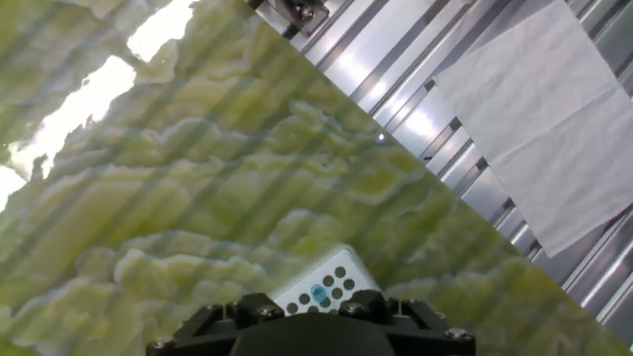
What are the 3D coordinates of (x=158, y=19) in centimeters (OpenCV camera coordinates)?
(-13.5, -13.0, 37.8)

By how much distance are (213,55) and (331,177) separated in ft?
0.471

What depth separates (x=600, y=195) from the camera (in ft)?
1.262

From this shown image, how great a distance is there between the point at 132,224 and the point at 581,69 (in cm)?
40.4

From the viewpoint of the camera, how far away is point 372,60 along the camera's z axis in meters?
0.385

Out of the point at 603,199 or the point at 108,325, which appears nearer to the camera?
the point at 108,325

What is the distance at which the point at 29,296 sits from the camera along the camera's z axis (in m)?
0.359

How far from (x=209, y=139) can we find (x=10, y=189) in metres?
0.164

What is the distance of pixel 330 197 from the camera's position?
0.374 metres

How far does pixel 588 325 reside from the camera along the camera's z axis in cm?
37.6

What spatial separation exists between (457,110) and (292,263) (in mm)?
192

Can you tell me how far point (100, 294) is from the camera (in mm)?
362

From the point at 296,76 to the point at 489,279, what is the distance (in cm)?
23.5

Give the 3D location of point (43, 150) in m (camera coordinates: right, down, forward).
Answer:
(-0.226, -0.019, 0.367)

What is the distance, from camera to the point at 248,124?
376 millimetres

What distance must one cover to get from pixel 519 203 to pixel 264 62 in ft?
0.812

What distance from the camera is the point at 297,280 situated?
1.063 ft

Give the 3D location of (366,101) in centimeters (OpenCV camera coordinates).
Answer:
(4.0, -6.2, 38.2)

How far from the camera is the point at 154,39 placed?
37.7 centimetres
